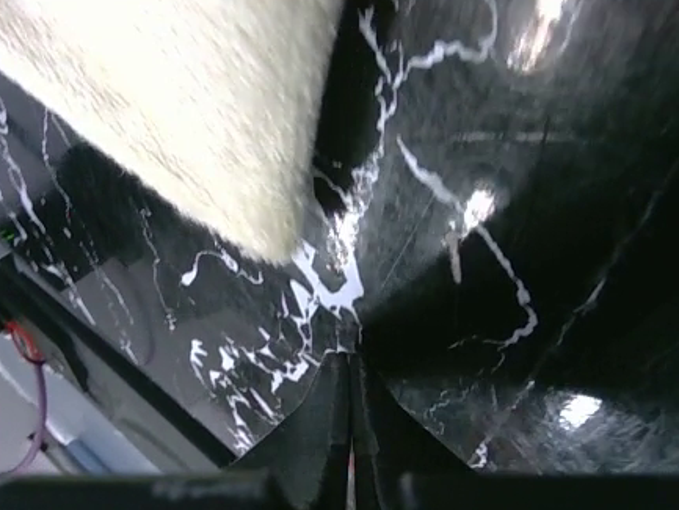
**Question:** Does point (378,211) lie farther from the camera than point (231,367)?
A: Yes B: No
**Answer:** B: No

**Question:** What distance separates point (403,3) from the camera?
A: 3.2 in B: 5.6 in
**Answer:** A: 3.2 in

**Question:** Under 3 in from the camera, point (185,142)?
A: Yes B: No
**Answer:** B: No

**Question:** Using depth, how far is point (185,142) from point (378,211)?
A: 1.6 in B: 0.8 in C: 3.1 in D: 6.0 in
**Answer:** A: 1.6 in

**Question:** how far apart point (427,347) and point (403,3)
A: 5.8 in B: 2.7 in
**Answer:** B: 2.7 in

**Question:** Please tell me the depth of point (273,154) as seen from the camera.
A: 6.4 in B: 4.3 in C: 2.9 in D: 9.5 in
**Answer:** B: 4.3 in

